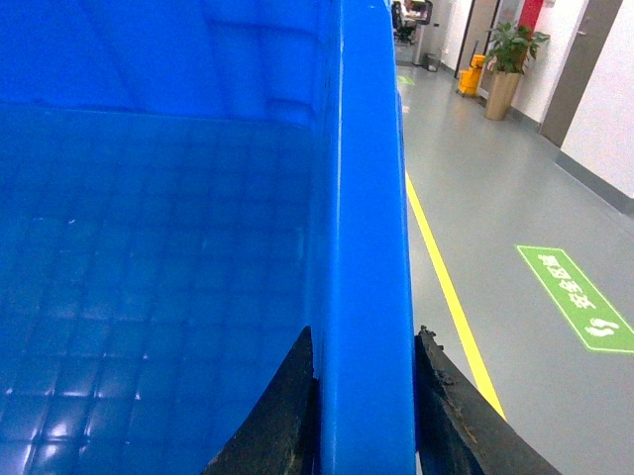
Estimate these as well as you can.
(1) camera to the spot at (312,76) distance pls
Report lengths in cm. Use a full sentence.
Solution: Looking through the camera, the spot at (312,76) is about 24.3 cm away.
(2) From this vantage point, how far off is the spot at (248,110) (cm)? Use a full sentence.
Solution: From the lens, the spot at (248,110) is about 27.4 cm away.
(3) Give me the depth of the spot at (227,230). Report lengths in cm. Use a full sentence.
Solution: The spot at (227,230) has a depth from the camera of 25.0 cm.
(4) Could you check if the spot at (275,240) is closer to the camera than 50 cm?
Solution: Yes.
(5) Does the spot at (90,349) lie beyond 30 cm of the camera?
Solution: No.
